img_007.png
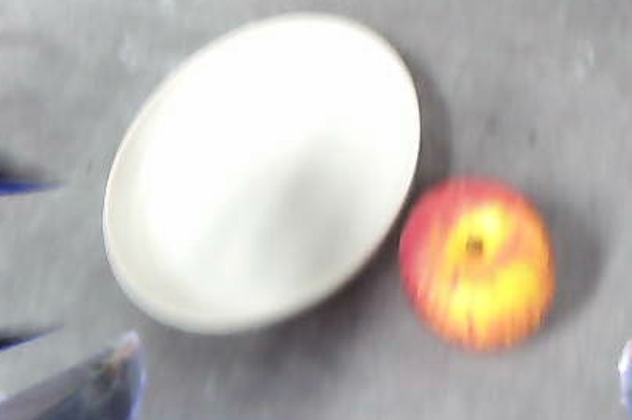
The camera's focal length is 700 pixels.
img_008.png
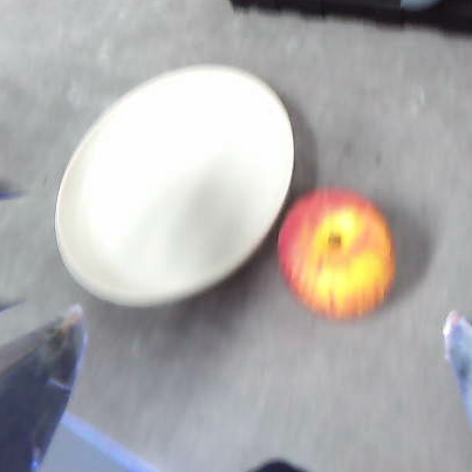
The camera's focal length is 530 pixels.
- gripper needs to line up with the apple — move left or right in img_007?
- right
